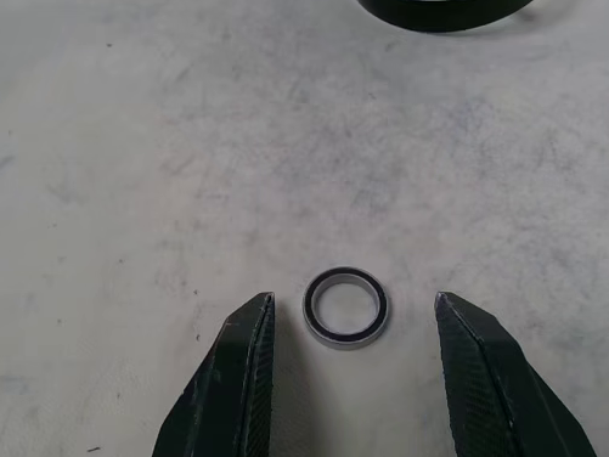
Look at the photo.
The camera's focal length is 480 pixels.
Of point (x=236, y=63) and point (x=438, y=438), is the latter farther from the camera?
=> No.
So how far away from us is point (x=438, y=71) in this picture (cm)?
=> About 15.5 cm.
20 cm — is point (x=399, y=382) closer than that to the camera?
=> Yes.
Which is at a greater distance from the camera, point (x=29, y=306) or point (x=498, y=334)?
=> Point (x=29, y=306).
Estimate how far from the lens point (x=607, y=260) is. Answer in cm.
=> About 11.2 cm.
